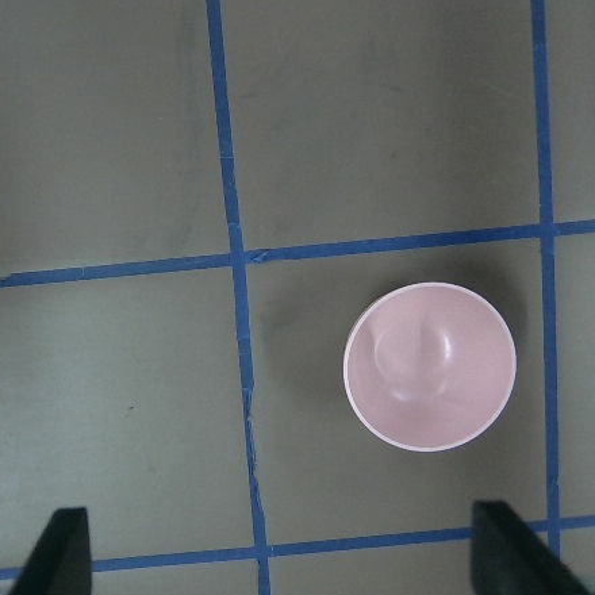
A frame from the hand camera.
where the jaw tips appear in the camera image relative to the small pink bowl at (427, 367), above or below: below
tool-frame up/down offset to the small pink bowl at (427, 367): 34 millimeters down
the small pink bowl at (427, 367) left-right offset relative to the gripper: 139 millimeters to the right
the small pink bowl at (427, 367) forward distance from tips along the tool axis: 327 millimeters
